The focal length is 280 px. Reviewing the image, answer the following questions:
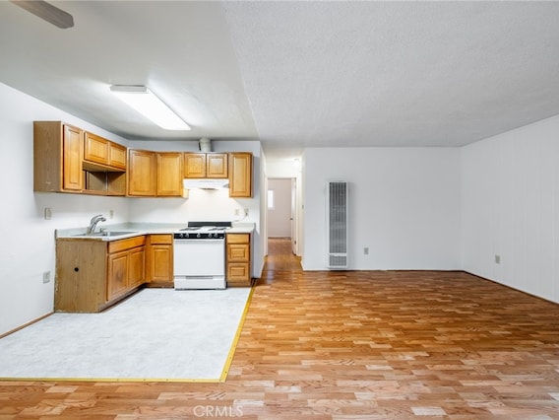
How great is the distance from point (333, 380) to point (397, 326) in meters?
1.19

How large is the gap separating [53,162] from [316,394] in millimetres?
3270

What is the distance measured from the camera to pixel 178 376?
1952 mm

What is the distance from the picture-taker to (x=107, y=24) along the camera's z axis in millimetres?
1714

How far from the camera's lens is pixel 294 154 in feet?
19.4

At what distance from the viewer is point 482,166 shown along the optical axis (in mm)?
4719

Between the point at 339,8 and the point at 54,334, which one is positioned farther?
the point at 54,334

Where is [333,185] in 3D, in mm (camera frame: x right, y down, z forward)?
(987, -445, 5101)

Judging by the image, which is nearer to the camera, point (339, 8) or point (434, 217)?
point (339, 8)

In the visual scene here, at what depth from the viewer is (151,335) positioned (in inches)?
101

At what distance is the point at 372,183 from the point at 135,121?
4081 mm

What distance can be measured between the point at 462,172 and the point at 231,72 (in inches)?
189

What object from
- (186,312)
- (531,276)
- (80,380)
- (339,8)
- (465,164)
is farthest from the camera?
(465,164)

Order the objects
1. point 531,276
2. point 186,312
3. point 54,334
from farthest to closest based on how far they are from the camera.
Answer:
point 531,276
point 186,312
point 54,334

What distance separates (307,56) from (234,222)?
314 cm

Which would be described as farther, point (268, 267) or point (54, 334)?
point (268, 267)

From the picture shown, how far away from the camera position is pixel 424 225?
206 inches

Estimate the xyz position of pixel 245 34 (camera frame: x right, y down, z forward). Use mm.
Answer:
(-221, -1139, 1784)

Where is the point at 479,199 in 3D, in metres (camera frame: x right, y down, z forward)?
(3.44, -0.18, 4.79)

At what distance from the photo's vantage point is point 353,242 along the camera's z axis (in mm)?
5260

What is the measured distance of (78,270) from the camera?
10.3 feet

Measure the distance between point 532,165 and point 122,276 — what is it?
5639mm

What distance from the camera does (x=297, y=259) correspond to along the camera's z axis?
21.1 ft
